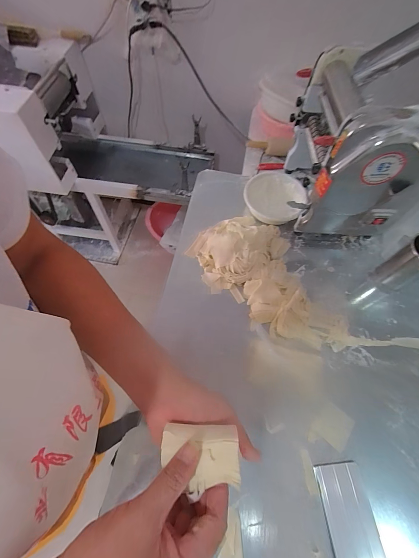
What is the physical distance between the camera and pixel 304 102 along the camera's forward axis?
0.729 metres

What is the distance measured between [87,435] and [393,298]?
2.613 ft

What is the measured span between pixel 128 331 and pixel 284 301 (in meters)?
0.454

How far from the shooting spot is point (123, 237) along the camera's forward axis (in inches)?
68.59

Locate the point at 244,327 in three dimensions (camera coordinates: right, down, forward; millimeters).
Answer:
(89, 124, 658)

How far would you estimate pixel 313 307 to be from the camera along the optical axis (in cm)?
70.4

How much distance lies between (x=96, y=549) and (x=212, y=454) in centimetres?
10.9

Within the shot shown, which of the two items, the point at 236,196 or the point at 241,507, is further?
the point at 236,196

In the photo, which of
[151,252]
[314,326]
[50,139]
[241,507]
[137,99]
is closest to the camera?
[241,507]

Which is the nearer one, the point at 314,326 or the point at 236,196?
the point at 314,326

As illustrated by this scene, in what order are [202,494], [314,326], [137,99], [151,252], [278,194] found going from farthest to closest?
[151,252] → [137,99] → [278,194] → [314,326] → [202,494]

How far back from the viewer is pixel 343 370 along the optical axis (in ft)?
2.065

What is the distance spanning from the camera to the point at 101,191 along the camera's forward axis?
1.205 meters

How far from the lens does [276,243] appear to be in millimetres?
780

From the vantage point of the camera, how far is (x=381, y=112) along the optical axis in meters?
0.483

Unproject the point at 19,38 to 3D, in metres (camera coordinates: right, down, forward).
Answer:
(-0.699, -0.887, 0.948)

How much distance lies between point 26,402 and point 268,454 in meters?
0.511

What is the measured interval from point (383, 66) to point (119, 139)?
1.153 meters

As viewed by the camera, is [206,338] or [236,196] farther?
[236,196]

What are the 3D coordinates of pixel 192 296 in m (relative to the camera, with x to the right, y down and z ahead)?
(-0.047, 0.048, 0.704)

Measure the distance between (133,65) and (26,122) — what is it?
484mm

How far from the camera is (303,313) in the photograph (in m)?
0.663

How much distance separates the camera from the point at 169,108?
1.223m
